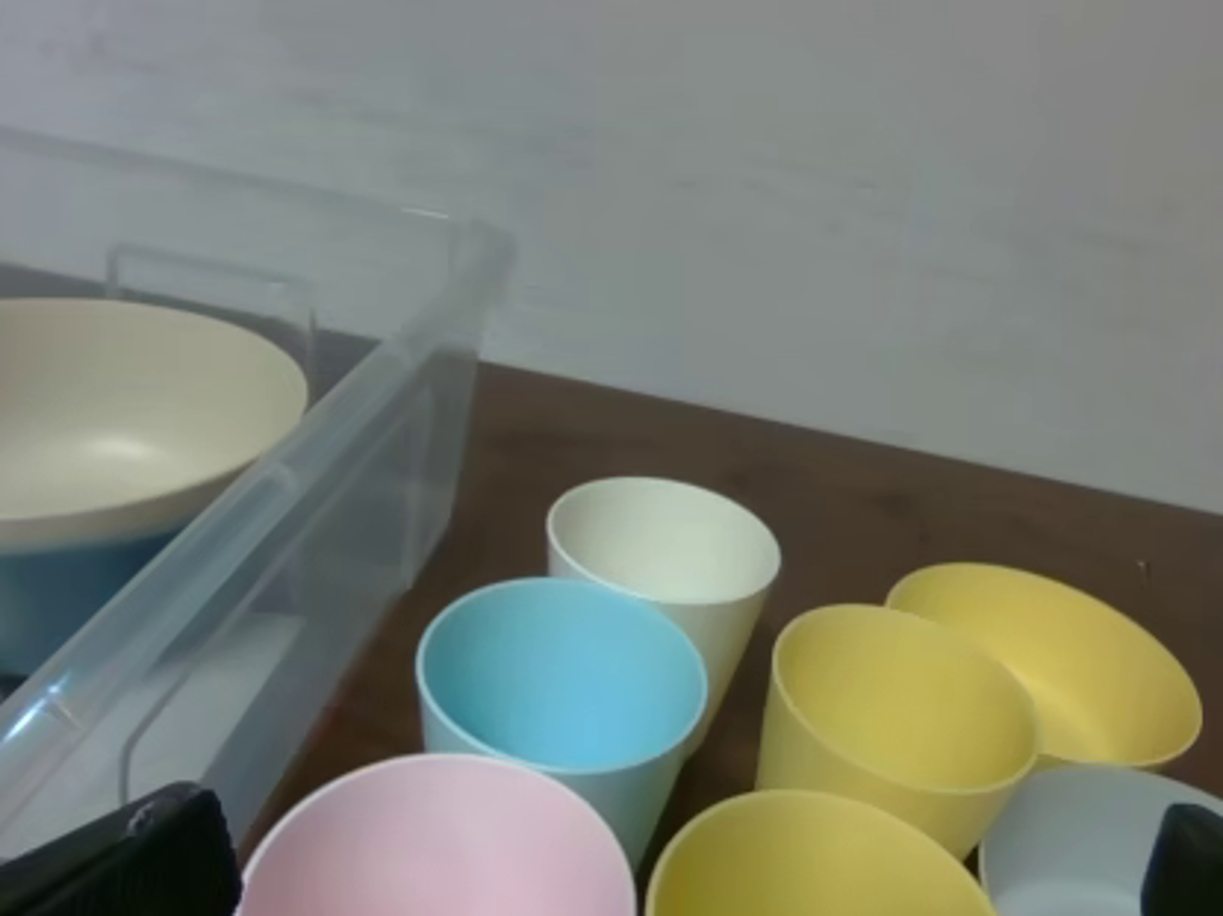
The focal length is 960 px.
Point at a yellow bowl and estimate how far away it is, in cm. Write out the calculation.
Location: (1112, 690)
Edge pixels: (966, 562), (1160, 764)
Span in the image = sqrt((1160 - 966)**2 + (764 - 562)**2) = 280 px
True span ~ 10.7 cm
Distance from the camera = focal length * true span / span in the image = 960 * 10.7 / 280 = 36.7 cm
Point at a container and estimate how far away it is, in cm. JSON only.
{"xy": [116, 720], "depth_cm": 16.8}
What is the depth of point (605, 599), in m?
0.280
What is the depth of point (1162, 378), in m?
0.571
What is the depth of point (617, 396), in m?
0.608
